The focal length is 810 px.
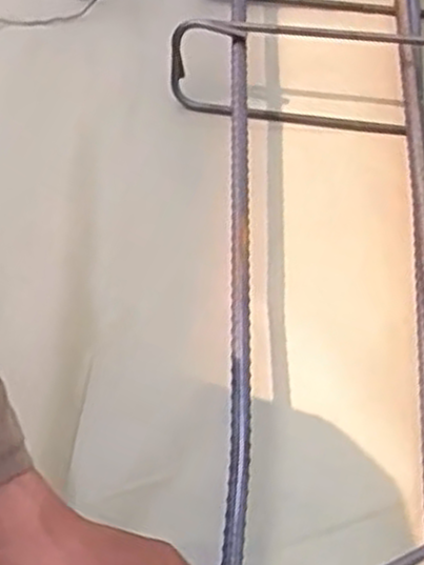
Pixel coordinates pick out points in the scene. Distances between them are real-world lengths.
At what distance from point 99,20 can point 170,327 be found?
319 mm

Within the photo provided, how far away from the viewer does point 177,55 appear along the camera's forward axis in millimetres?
660

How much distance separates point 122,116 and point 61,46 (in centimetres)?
10.0

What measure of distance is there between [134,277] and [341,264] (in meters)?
0.156

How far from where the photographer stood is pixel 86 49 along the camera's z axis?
2.318 ft

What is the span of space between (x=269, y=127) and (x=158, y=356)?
0.774ft

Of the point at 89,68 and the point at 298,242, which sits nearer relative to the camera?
the point at 298,242

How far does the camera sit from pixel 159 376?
0.546 meters

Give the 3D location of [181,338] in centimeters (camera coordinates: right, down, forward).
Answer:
(-2.1, 3.7, 55.8)

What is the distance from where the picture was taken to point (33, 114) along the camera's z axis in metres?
0.694

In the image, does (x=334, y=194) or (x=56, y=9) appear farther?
(x=56, y=9)

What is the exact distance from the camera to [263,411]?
54.5 centimetres

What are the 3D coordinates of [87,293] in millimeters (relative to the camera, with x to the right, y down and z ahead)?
(-91, 7, 588)

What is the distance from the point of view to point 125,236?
61.3 centimetres

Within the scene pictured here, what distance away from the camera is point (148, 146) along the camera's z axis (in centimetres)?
66.0

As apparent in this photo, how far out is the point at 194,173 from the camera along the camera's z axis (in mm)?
636

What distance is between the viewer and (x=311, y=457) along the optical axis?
1.724 feet

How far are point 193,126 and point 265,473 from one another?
294 millimetres

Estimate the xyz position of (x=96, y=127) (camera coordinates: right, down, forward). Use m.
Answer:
(-0.099, -0.132, 0.676)

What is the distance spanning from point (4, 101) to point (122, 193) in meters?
0.156
